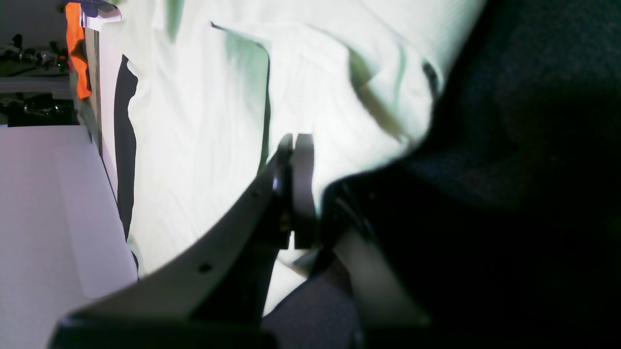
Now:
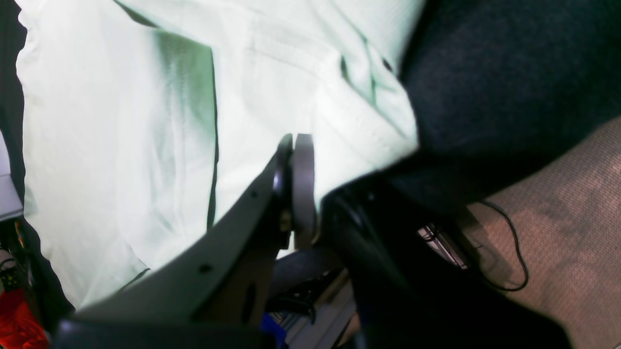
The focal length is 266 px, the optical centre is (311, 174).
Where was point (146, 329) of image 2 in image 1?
on the gripper
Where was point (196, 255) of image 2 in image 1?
on the gripper
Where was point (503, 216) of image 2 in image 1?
out of view
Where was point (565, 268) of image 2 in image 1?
out of view
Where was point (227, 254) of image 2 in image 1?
on the gripper
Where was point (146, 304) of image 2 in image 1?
on the gripper
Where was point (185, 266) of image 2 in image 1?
on the gripper
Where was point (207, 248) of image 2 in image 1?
on the gripper
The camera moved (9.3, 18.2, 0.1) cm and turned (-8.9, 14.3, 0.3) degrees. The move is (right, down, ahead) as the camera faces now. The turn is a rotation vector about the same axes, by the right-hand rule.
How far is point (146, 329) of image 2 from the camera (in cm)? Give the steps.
In image 1: it moves with the camera, so can't triangulate
Estimated depth ~ 3.8 cm
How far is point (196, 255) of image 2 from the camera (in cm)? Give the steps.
In image 1: it moves with the camera, so can't triangulate
Estimated depth ~ 6.1 cm
